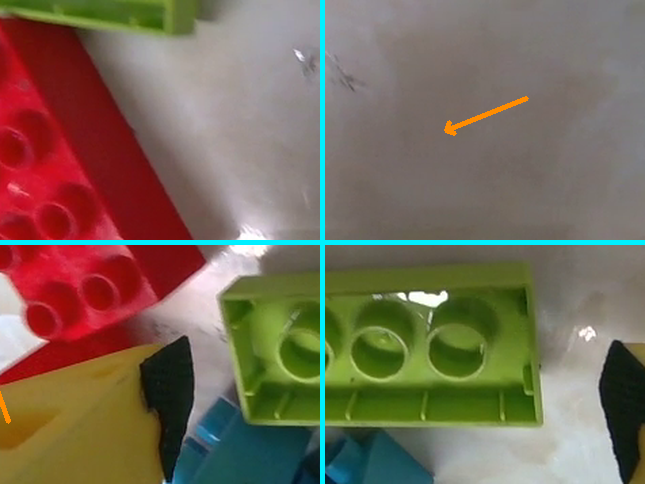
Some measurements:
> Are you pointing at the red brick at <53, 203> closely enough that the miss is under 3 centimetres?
no
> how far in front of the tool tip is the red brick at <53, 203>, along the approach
2.2 centimetres from the fingertips.
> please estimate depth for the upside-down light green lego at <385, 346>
11.4 centimetres from the camera.
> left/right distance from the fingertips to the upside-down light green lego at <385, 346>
My estimate is 0.2 centimetres left.
